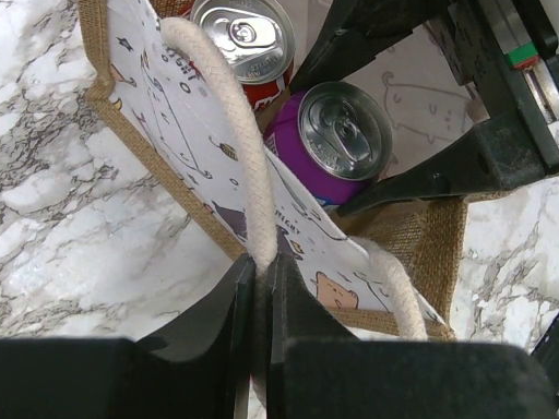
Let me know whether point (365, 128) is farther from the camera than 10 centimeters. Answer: yes
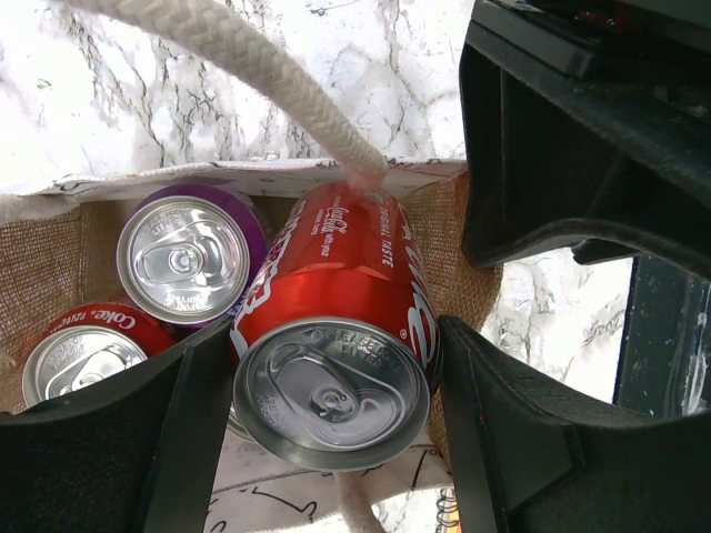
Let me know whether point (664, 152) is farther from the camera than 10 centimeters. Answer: no
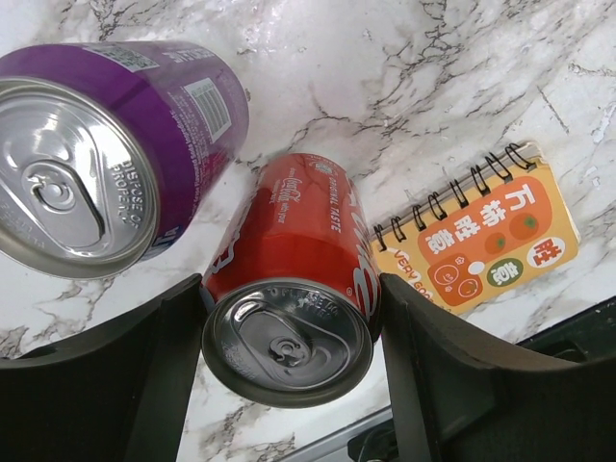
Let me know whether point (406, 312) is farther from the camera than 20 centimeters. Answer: no
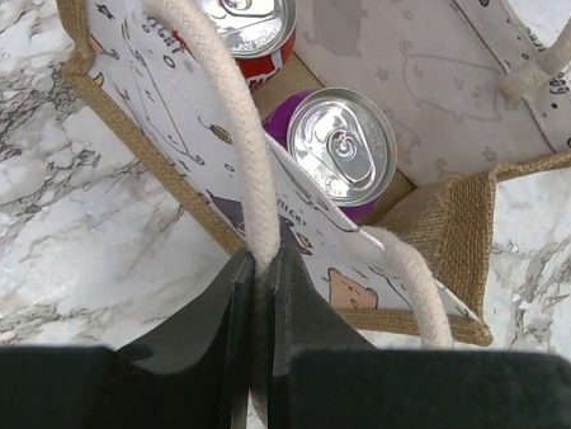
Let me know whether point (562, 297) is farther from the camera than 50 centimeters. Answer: no
